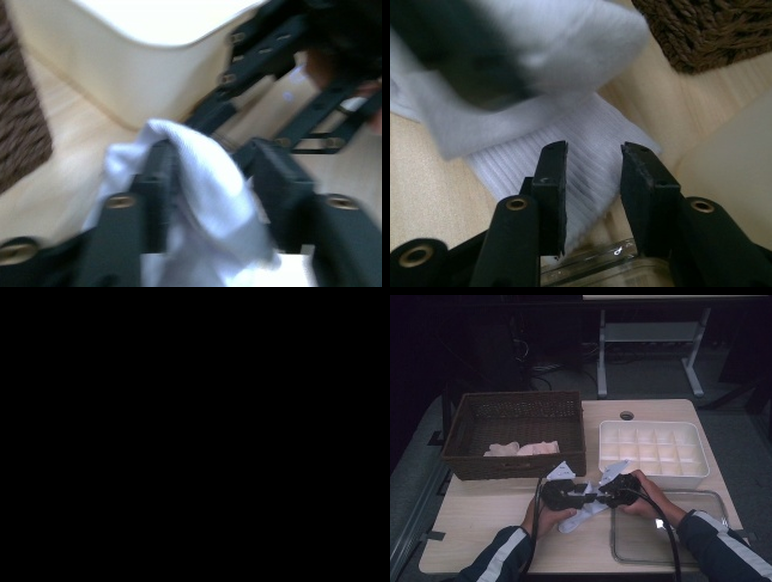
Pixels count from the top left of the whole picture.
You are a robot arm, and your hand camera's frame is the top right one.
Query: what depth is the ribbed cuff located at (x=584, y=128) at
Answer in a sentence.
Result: The camera is 12.2cm from the ribbed cuff located at (x=584, y=128).
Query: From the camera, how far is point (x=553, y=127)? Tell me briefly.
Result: About 12.1cm.
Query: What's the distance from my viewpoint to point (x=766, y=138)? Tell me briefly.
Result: Somewhere near 7.2cm.
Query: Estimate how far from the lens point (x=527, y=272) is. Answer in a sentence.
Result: I'd estimate 4.6cm.
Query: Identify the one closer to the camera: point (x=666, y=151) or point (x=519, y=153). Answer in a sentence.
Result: Point (x=519, y=153) is closer.
